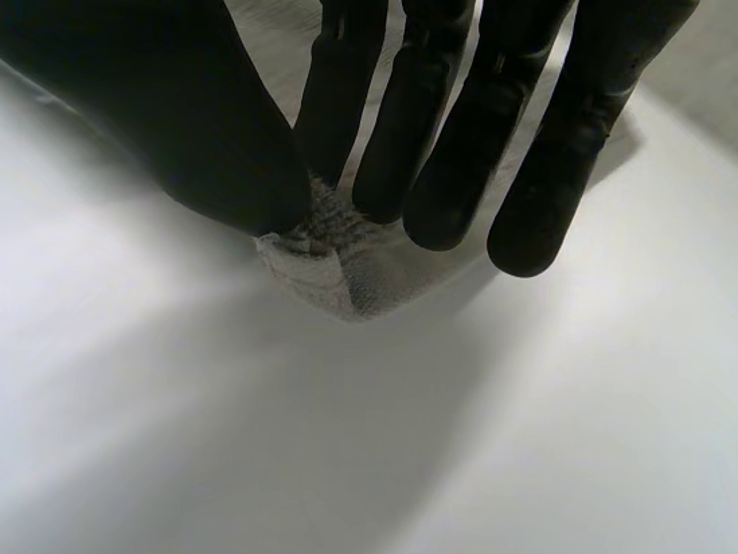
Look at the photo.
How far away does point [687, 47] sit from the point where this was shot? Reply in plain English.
Roughly 51.9 centimetres from the viewpoint.
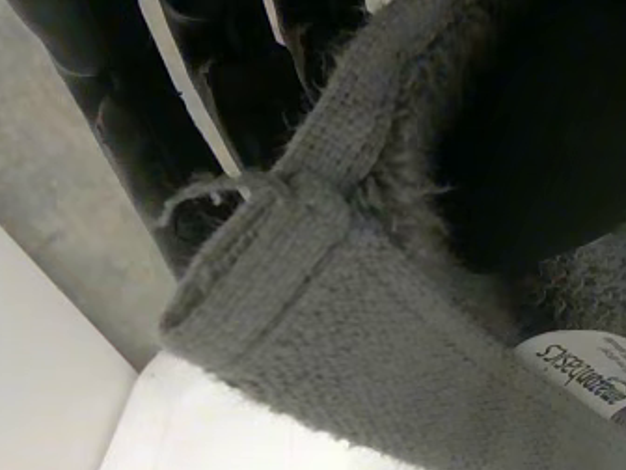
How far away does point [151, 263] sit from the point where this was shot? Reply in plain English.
Roughly 69.1 centimetres from the viewpoint.
